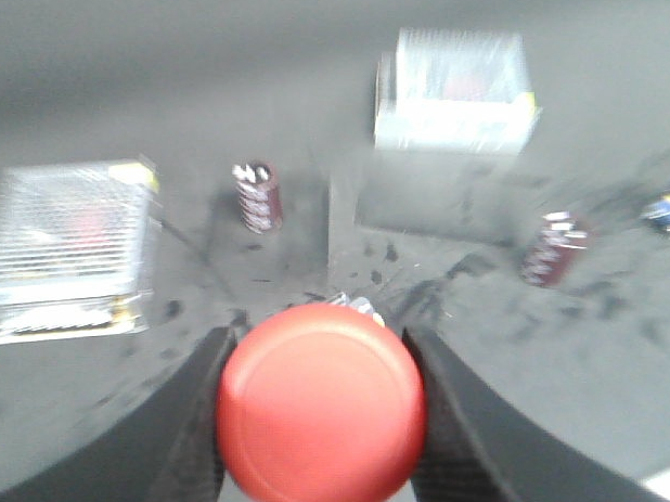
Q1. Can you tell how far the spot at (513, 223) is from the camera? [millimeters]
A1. I'd say 428 millimeters.

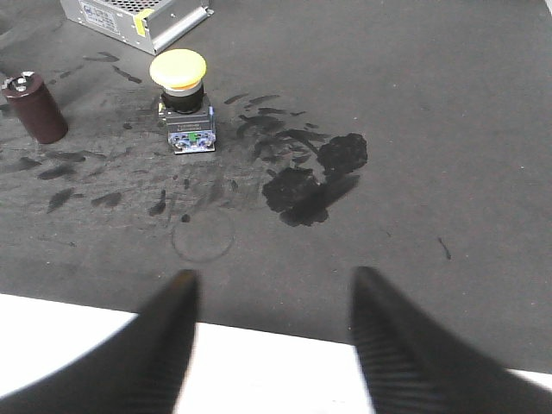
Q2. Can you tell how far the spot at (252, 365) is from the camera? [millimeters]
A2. I'd say 226 millimeters.

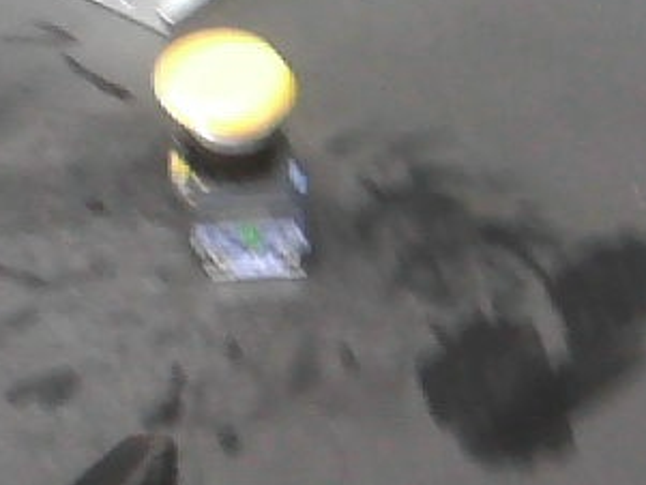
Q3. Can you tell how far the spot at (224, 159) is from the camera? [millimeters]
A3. I'd say 332 millimeters.

